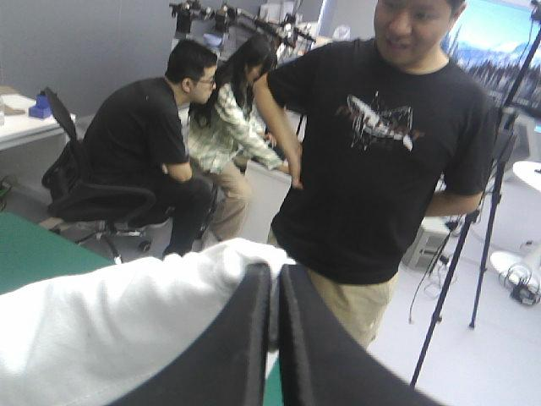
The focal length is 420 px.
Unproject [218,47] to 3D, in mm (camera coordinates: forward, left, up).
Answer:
(3037, 371, 981)

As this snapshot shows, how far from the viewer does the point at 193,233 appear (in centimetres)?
211.5

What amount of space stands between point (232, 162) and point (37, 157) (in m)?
1.15

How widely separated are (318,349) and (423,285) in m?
2.52

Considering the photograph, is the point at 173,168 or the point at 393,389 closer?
the point at 393,389

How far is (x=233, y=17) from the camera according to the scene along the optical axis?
320.7cm

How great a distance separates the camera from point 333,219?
3.294ft

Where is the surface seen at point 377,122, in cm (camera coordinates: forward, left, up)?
(86.2, -22.2, 12.6)

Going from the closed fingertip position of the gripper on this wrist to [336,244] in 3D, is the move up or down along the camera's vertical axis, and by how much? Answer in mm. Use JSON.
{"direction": "down", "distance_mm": 120}

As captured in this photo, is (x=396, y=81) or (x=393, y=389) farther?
(x=396, y=81)

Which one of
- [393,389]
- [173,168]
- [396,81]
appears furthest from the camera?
[173,168]

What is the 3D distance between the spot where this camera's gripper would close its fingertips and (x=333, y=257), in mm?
943

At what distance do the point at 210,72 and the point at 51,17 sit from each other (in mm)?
1479

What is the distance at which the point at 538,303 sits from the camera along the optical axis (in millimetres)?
2478

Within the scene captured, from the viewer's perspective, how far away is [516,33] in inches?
161.65

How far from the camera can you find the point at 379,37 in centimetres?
79.7

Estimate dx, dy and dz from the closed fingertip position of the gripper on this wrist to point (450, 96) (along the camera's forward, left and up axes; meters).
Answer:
(0.696, -0.352, 0.202)

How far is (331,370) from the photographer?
6.9 cm

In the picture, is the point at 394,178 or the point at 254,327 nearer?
the point at 254,327

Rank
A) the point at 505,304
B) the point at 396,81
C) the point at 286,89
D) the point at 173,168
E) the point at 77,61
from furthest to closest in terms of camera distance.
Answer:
the point at 77,61, the point at 505,304, the point at 173,168, the point at 286,89, the point at 396,81

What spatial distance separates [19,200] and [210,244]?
1.19m

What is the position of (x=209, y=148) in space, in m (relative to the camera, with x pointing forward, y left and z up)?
(2.338, 0.339, 0.194)

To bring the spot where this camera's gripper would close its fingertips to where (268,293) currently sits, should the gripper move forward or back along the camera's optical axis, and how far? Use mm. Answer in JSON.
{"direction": "back", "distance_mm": 22}

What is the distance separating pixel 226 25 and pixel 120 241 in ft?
6.09

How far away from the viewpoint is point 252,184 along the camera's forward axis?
2262 millimetres

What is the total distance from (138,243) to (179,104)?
0.88 m

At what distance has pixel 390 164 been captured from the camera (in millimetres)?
882
